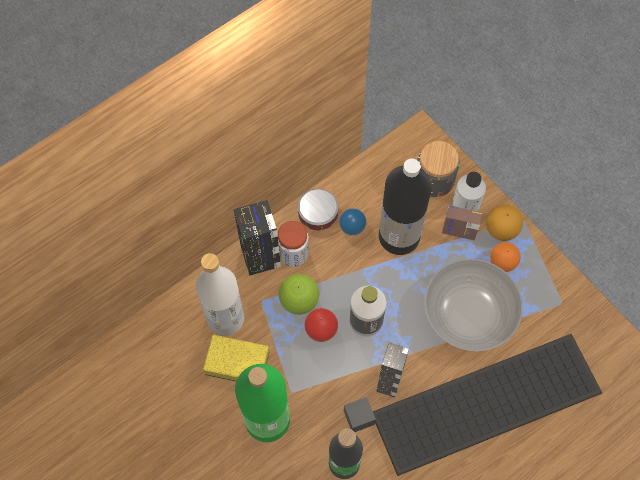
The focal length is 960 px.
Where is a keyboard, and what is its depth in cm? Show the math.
Pixel: (485, 404)
Opposite edges: (384, 443), (586, 363)
Span in pixels = √((586 − 384)² + (443 − 363)²) = 217 px
Actual span ≈ 43.1 cm
Depth = focal length × actual span / span in pixels = 960 × 43.1 / 217 = 190.7 cm
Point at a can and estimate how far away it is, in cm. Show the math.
Pixel: (318, 209)
Opposite edges: (318, 189), (318, 230)
Span in pixels = 230 − 189 = 41 px
Actual span ≈ 8.9 cm
Depth = focal length × actual span / span in pixels = 960 × 8.9 / 41 = 208.4 cm
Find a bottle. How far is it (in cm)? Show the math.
Pixel: (404, 208)
Opposite edges: (383, 204), (426, 209)
Span in pixels = √((426 − 383)² + (209 − 204)²) = 43 px
Actual span ≈ 8.2 cm
Depth = focal length × actual span / span in pixels = 960 × 8.2 / 43 = 183.1 cm
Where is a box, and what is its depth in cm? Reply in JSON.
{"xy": [392, 369], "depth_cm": 172.4}
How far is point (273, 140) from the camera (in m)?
2.261
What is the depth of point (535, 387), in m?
1.876
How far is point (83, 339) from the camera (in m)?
2.406
